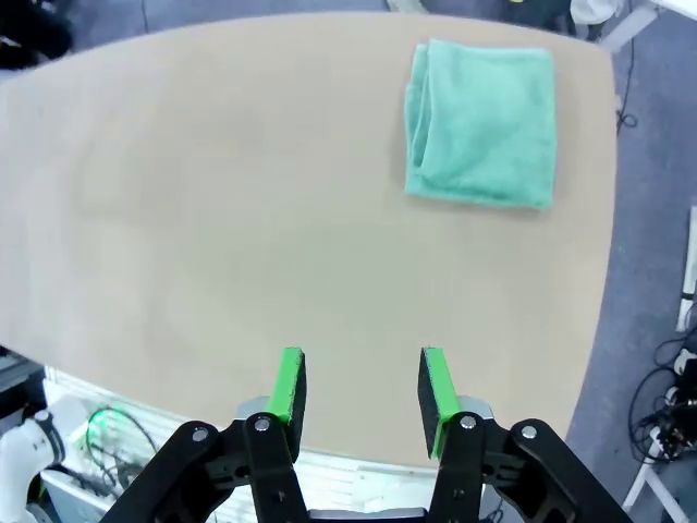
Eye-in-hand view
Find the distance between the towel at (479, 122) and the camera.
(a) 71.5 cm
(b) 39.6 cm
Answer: (b) 39.6 cm
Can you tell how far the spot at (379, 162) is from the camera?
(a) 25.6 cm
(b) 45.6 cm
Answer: (b) 45.6 cm
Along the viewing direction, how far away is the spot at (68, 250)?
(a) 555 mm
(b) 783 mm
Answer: (a) 555 mm
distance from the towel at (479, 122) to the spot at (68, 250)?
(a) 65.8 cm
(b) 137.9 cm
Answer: (a) 65.8 cm
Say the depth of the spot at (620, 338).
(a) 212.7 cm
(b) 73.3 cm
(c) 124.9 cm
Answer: (c) 124.9 cm
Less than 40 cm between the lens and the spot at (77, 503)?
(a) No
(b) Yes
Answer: (a) No
